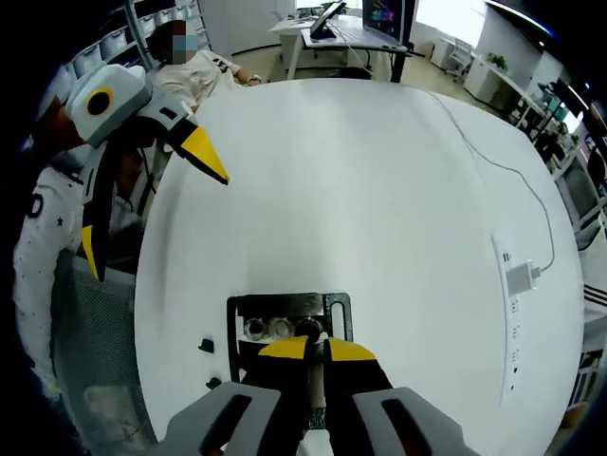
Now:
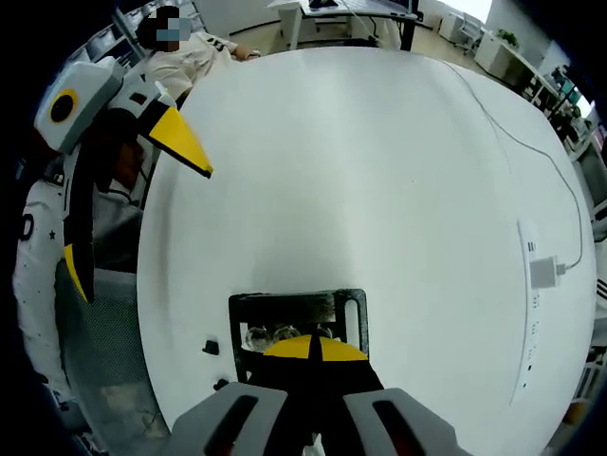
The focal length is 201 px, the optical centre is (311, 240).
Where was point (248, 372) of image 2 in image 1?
[242, 371]
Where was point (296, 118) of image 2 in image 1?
[293, 143]
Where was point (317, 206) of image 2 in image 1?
[308, 221]
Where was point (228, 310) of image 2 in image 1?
[225, 311]
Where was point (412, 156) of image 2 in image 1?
[393, 179]
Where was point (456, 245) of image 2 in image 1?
[433, 256]
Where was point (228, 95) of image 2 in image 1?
[232, 117]
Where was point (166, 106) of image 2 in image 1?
[195, 126]
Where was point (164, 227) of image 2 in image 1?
[167, 232]
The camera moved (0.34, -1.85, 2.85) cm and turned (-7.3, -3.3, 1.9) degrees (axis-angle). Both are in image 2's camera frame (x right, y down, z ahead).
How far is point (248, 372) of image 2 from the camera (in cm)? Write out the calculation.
Match in image 1: (242, 371)
Lens distortion: too large to triangulate
Estimated depth: about 17.0 cm
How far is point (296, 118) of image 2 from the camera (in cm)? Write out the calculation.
Match in image 1: (293, 143)
Lens distortion: too large to triangulate
Estimated depth: about 23.9 cm
